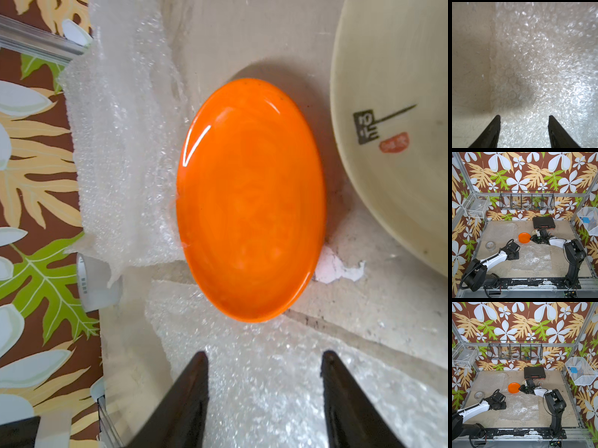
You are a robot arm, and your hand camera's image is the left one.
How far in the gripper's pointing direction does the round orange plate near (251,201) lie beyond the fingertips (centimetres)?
10.7 cm.

